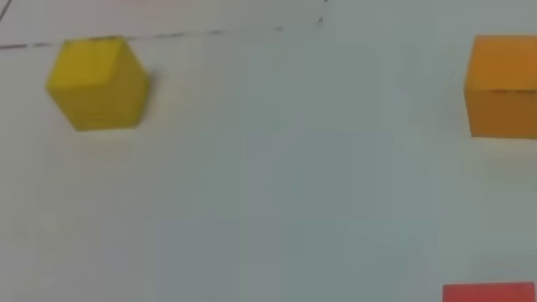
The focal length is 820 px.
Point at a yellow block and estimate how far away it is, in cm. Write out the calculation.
Pixel: (99, 84)
Endpoints: (47, 87), (148, 81)
Apparent size = √((148 - 47)² + (87 - 81)²) = 101 px
True size ≈ 6.3 cm
Depth = focal length × true size / apparent size = 820 × 6.3 / 101 = 51.1 cm
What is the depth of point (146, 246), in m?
0.466
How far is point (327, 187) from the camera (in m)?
0.468
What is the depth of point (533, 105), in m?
0.440
